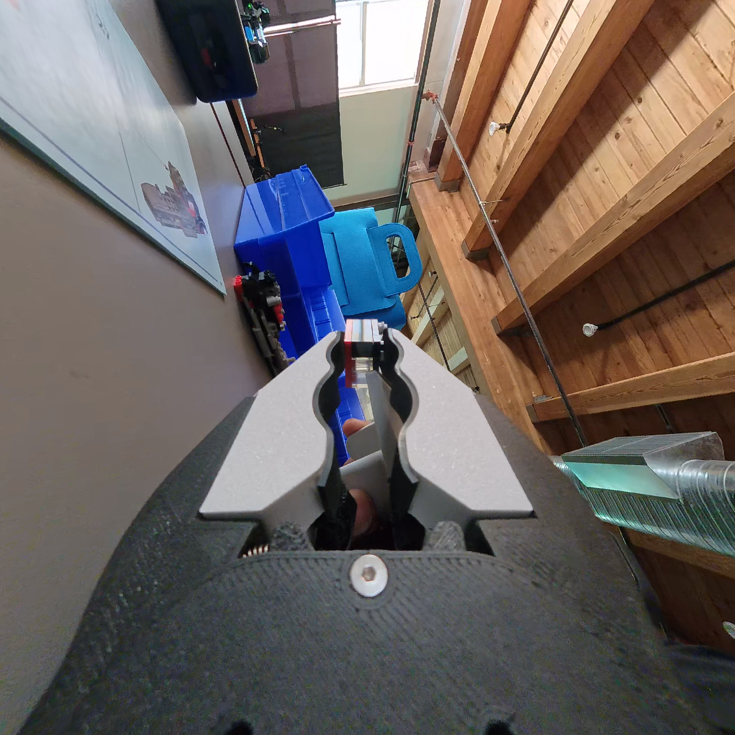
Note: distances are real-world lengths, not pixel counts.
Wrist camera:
The Euclidean distance from pixel (191, 308) to pixel (275, 420) measures 11 cm.
The depth at pixel (649, 503) is 183 cm.
Ranking pixel (474, 303) and pixel (191, 308) by depth, the farther comes out as pixel (474, 303).
From where the picture was taken, pixel (134, 232) is about 12 cm away.
